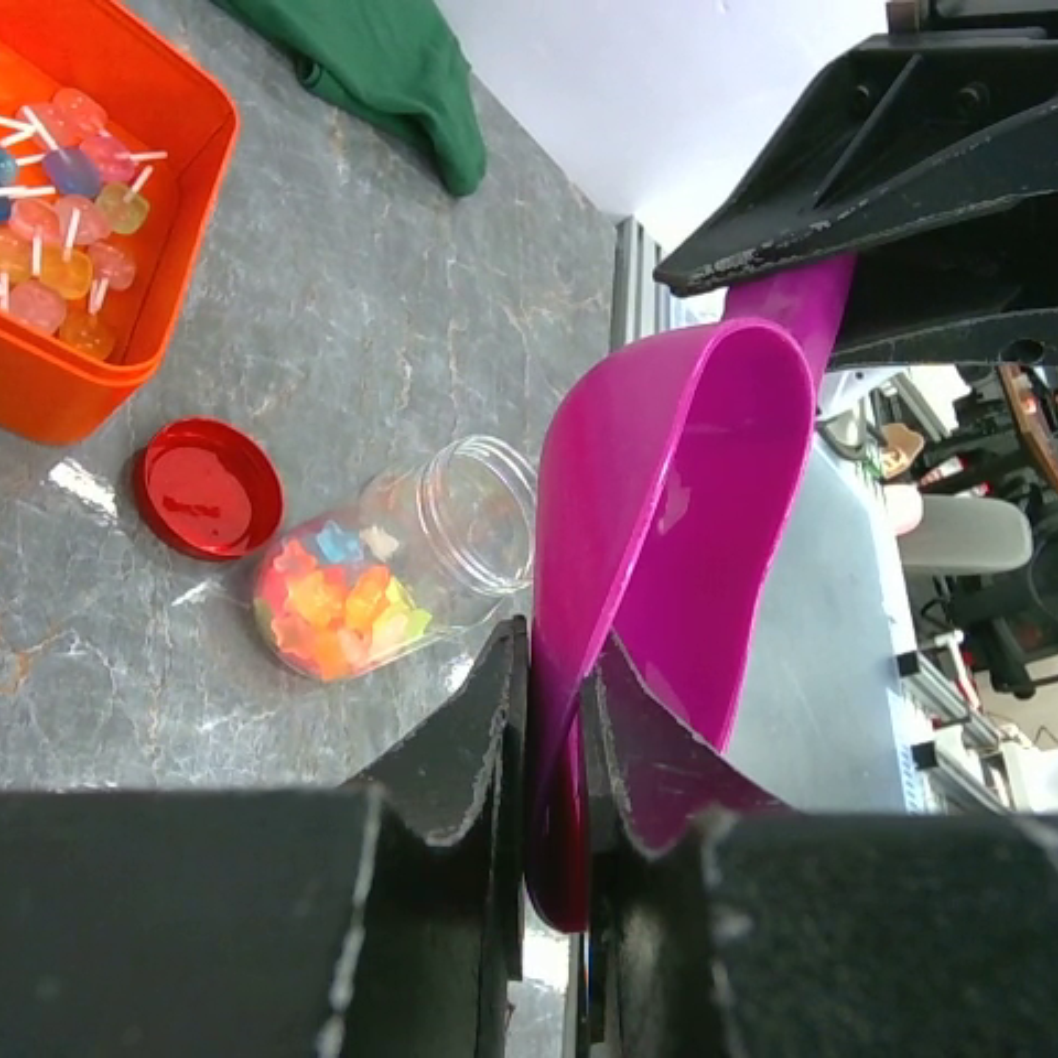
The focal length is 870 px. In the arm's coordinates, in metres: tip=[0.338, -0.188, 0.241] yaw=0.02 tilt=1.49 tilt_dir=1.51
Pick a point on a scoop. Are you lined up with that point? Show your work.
Scoop: pixel (624, 512)
Where the gripper would land if lowered straight down: (56, 857)
Gap right in the image ≈ -0.016 m (as if seen from straight overhead; perspective puts the point's pixel right of the landing spot)
Gap up in the image ≈ 0.005 m
Image right, in the arm's axes = (cos(yaw), sin(yaw)) = (cos(0.02), sin(0.02)) = (1.000, 0.020)
Image up, in the arm's axes = (-sin(yaw), cos(yaw)) = (-0.020, 1.000)
Move = gap right · image right + gap up · image up = -0.016 · (1.000, 0.020) + 0.005 · (-0.020, 1.000) = (-0.016, 0.005) m
New position = tip + move = (0.338, -0.188) + (-0.016, 0.005) = (0.322, -0.183) m
Length of the move = √((-0.016)² + 0.005²) = 0.017 m
Lined up (within 0.02 m)? 0.017 < 0.02, so yes
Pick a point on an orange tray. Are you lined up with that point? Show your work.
Orange tray: pixel (51, 395)
Where the gripper would land if lowered straight down: (56, 857)
Gap right in the image ≈ -0.058 m
Gap up in the image ≈ 0.146 m
Image right, in the arm's axes = (cos(yaw), sin(yaw)) = (cos(0.02), sin(0.02)) = (1.000, 0.020)
Image up, in the arm's axes = (-sin(yaw), cos(yaw)) = (-0.020, 1.000)
Move = gap right · image right + gap up · image up = -0.058 · (1.000, 0.020) + 0.146 · (-0.020, 1.000) = (-0.061, 0.145) m
New position = tip + move = (0.338, -0.188) + (-0.061, 0.145) = (0.277, -0.043) m
Length of the move = √((-0.061)² + 0.145²) = 0.157 m
Lined up (within 0.02 m)? 0.157 ≥ 0.02, so no
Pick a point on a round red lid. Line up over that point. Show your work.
Round red lid: pixel (208, 486)
Where the gripper would land if lowered straight down: (56, 857)
Gap right in the image ≈ 0.016 m
Gap up in the image ≈ 0.162 m
Image right, in the arm's axes = (cos(yaw), sin(yaw)) = (cos(0.02), sin(0.02)) = (1.000, 0.020)
Image up, in the arm's axes = (-sin(yaw), cos(yaw)) = (-0.020, 1.000)
Move = gap right · image right + gap up · image up = 0.016 · (1.000, 0.020) + 0.162 · (-0.020, 1.000) = (0.013, 0.162) m
New position = tip + move = (0.338, -0.188) + (0.013, 0.162) = (0.351, -0.026) m
Length of the move = √(0.013² + 0.162²) = 0.163 m
Lined up already (within 0.02 m)? 0.163 ≥ 0.02, so no
